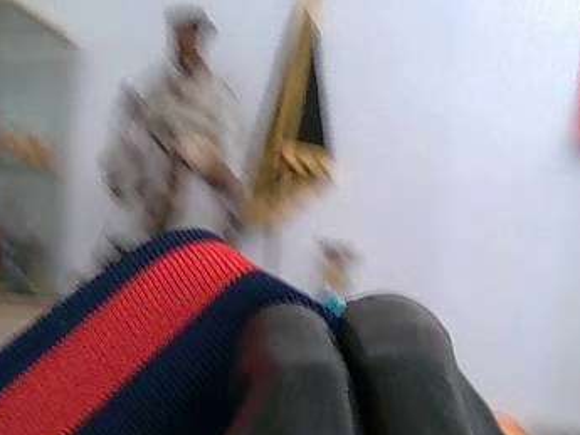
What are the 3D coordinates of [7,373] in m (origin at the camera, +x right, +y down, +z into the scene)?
(-0.039, 0.022, 0.090)

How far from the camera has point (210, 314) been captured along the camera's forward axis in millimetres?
100

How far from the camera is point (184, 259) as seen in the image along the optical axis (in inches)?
4.01

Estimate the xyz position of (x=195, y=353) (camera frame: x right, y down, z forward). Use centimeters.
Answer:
(-1.4, 2.0, 9.7)

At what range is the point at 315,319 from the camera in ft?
0.322

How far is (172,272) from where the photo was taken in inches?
3.96

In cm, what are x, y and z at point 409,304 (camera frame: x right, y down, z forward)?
(1.8, 1.3, 10.4)

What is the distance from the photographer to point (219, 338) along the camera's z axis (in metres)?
0.099

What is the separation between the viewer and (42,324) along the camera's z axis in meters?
0.094

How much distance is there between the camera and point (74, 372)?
0.092 metres

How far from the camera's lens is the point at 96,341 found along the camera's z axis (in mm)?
95

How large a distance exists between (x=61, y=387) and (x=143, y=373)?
12 millimetres

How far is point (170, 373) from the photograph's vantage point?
95mm
